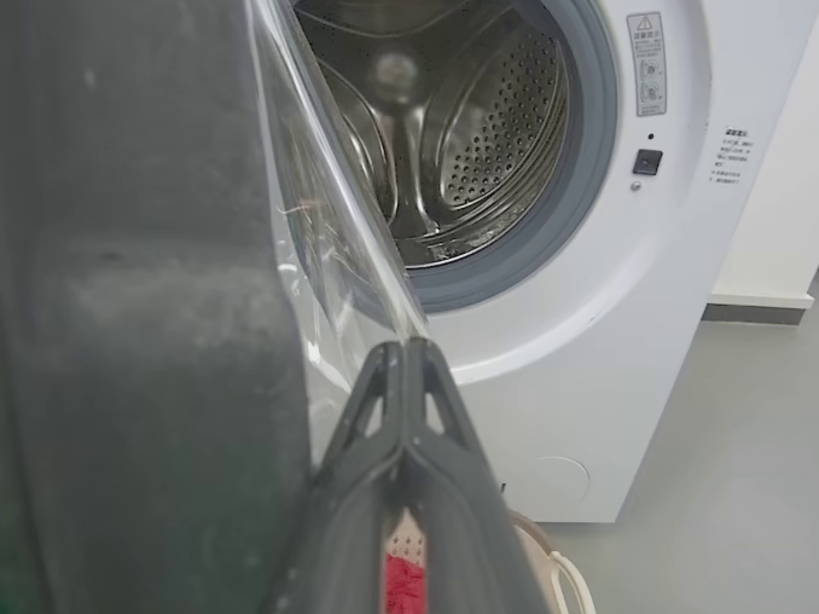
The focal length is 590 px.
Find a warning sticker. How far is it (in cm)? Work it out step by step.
Position in the image: (644, 25)
Opposite edges: (643, 14), (654, 115)
Span in the image = sqrt((654 - 643)^2 + (115 - 14)^2) = 102 px
Physical span: about 8.1 cm
Distance from the camera = focal length * physical span / span in the image = 590 * 8.1 / 102 = 46.9 cm
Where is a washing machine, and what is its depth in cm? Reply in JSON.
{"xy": [558, 40], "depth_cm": 48.7}
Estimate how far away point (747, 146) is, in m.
0.509
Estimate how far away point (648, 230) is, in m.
0.563
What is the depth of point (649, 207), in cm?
55.1
